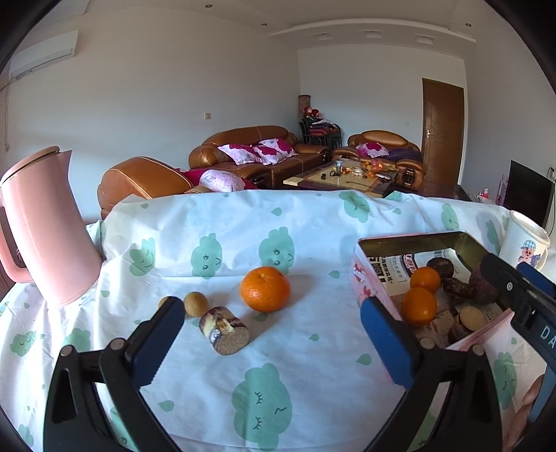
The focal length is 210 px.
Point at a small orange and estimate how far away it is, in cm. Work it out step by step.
Location: (265, 289)
Endpoints: (248, 272), (282, 307)
Span in pixels = √((282 - 248)² + (307 - 272)²) = 49 px
True span ≈ 4.6 cm
Depth = focal length · true span / span in pixels = 210 · 4.6 / 49 = 19.7 cm
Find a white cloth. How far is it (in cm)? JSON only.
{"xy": [309, 385], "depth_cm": 13.1}
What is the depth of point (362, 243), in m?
0.218
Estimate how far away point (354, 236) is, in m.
0.262
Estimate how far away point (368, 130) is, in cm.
348.4
